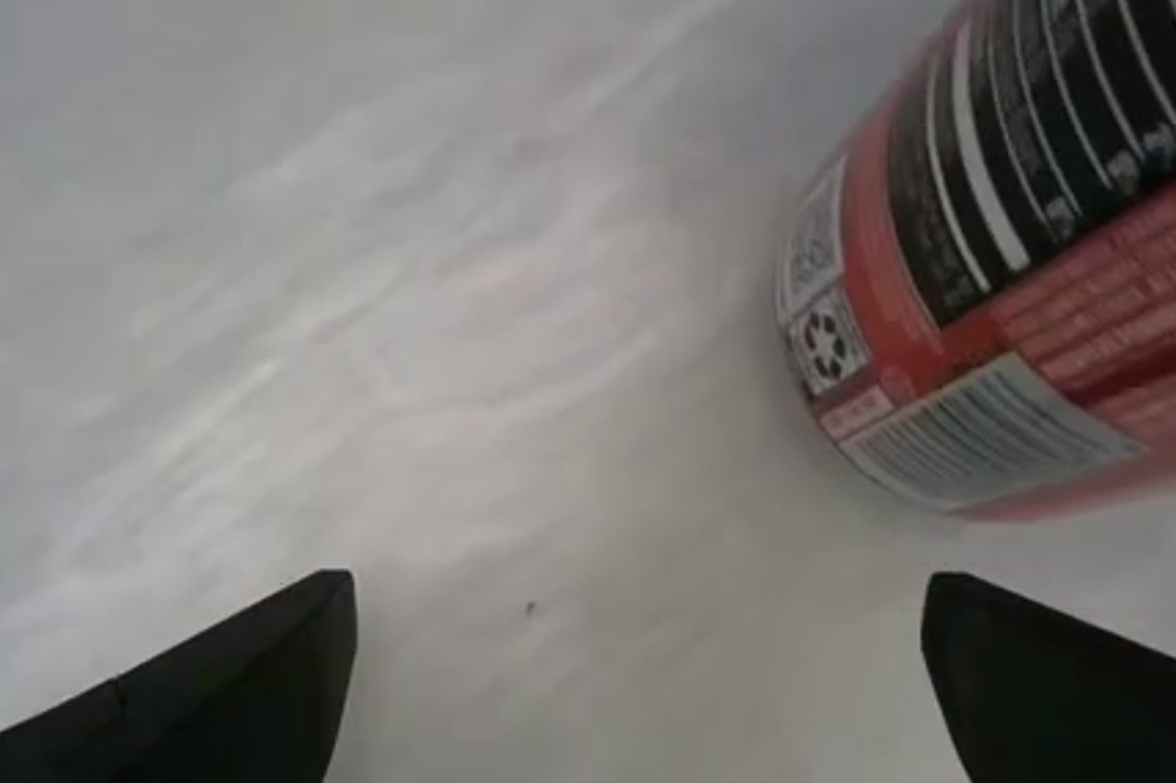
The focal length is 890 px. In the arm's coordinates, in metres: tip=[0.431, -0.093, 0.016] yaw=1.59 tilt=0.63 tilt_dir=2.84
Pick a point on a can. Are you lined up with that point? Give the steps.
Can: pixel (1125, 223)
Where the gripper would land if lowered straight down: (590, 618)
Error right in the image: about 0.033 m
Error up in the image: about 0.031 m
Image right, in the arm's axes = (cos(yaw), sin(yaw)) = (cos(1.59), sin(1.59)) = (-0.019, 1.000)
Image up, in the arm's axes = (-sin(yaw), cos(yaw)) = (-1.000, -0.019)
Move = error right * image right + error up * image up = 0.033 * (-0.019, 1.000) + 0.031 * (-1.000, -0.019) = (-0.032, 0.032) m
Goal = tip + move = (0.431, -0.093) + (-0.032, 0.032) = (0.399, -0.061) m
Distance to move = sqrt((-0.032)^2 + 0.032^2) = 0.045 m
Lined up (within 0.02 m)? 0.045 >= 0.02, so no
